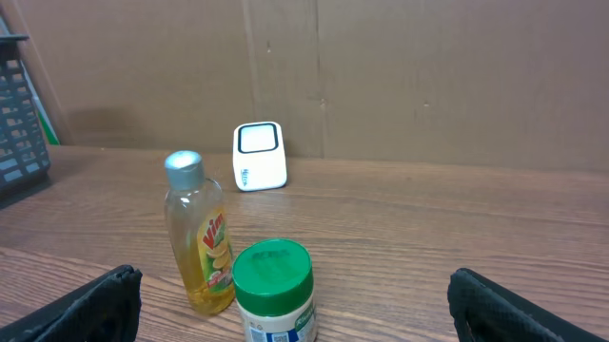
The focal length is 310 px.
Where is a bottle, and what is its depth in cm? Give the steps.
Location: (195, 218)
Opposite edges: (171, 237), (226, 227)
Size in the image = sqrt((226 - 171)^2 + (237 - 227)^2) = 56 px
Actual size: about 5.0 cm
Distance = focal length * actual size / size in the image = 310 * 5.0 / 56 = 27.7 cm
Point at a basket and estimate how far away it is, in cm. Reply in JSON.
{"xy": [24, 155], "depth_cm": 56.5}
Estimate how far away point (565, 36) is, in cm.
44.9
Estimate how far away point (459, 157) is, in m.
0.57
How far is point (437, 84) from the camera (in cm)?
53.0
